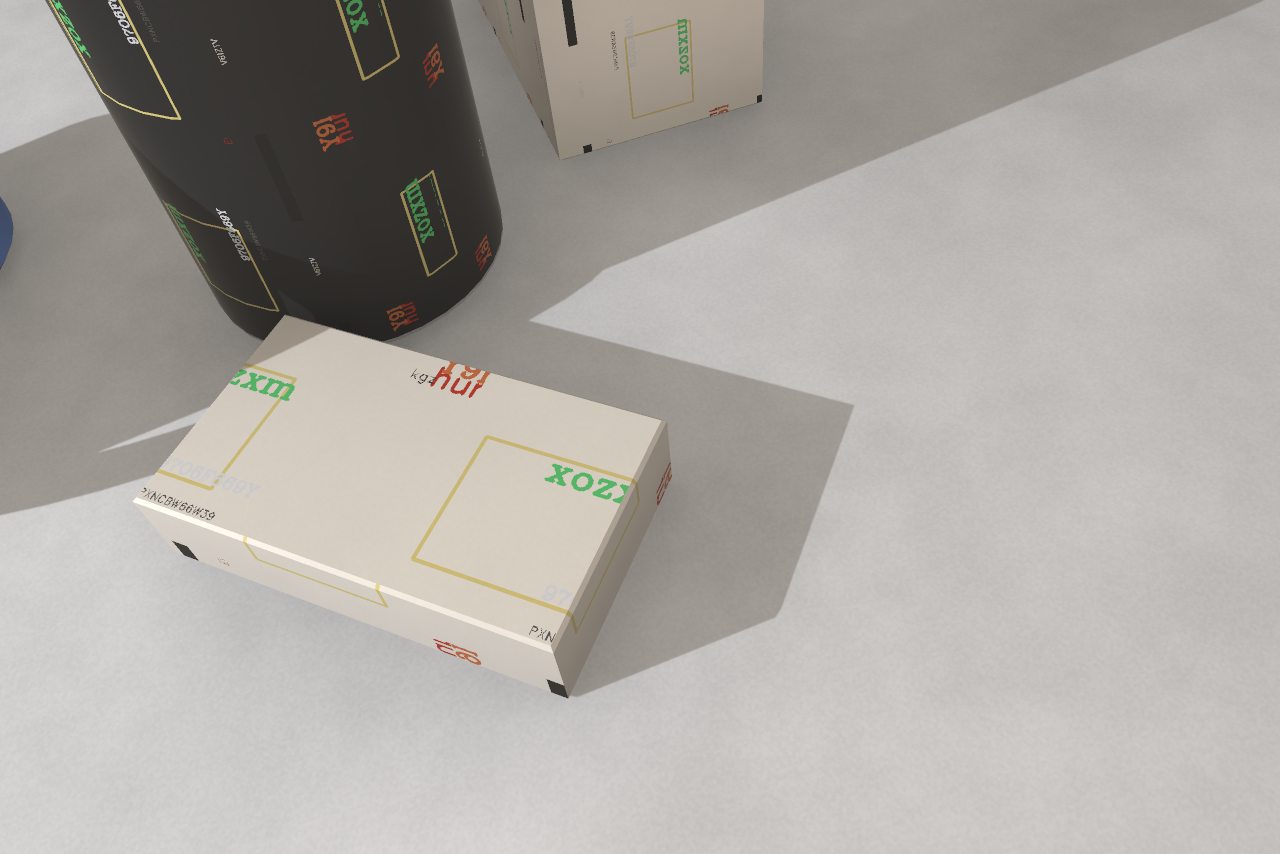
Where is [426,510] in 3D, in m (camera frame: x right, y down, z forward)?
(-0.040, 0.016, 0.191)

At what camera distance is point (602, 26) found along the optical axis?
25.6 centimetres

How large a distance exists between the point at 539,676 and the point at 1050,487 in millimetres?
109

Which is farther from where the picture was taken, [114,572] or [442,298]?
[442,298]

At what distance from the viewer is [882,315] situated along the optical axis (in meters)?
0.239

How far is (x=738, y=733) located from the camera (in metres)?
0.182

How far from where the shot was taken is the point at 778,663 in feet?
0.621

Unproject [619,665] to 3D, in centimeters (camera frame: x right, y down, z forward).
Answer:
(-0.4, 4.5, 19.1)

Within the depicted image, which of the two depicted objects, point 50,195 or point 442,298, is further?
point 50,195

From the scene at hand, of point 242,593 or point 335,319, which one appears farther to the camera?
point 335,319

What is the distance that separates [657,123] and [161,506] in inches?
6.46

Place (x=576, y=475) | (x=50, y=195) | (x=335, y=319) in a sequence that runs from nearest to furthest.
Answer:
1. (x=576, y=475)
2. (x=335, y=319)
3. (x=50, y=195)

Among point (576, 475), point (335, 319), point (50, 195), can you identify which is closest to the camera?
point (576, 475)

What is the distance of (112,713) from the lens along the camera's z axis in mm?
193

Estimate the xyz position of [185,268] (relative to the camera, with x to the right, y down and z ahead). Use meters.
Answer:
(-0.119, -0.041, 0.268)

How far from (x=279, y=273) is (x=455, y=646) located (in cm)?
9.0

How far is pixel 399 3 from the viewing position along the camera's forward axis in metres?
0.191

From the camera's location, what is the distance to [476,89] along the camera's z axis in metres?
0.307

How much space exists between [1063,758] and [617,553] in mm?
85

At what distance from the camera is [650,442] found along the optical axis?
0.644ft

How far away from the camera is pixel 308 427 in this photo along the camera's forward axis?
20.5 centimetres

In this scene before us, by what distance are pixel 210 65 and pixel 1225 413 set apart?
21.0 cm

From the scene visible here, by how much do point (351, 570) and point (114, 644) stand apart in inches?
2.27
